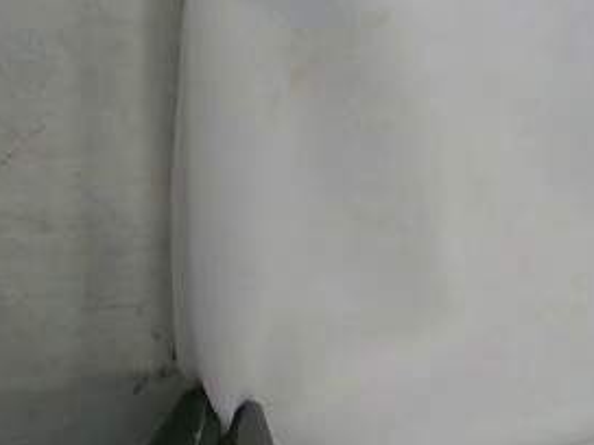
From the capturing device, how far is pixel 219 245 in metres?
0.135

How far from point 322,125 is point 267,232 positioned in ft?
0.063

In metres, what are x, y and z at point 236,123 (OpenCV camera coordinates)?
(-0.009, -0.015, 0.132)

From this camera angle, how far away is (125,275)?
0.131 m

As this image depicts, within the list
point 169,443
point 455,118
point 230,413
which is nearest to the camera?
point 169,443

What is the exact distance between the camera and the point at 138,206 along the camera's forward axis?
0.130 m

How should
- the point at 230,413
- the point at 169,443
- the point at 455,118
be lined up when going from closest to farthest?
the point at 169,443 → the point at 230,413 → the point at 455,118

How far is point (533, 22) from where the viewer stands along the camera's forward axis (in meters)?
0.162

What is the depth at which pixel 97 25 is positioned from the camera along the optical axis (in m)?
0.119

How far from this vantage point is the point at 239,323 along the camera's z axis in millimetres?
141

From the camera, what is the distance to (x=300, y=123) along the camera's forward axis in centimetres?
13.8

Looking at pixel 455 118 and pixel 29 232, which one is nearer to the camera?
pixel 29 232

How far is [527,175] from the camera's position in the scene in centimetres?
17.2

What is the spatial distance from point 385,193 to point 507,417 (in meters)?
0.067

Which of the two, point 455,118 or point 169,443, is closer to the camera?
point 169,443

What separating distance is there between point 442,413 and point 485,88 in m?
0.064

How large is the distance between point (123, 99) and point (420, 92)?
0.174 ft

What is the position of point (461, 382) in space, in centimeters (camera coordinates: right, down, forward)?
(3.3, 3.3, 17.5)

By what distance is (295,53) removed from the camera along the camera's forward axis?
0.135m

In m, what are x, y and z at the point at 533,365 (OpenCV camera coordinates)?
(0.051, 0.031, 0.187)

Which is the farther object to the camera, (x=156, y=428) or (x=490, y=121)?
(x=490, y=121)

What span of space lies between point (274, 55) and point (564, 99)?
0.222 feet

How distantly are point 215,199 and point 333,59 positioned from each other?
29mm
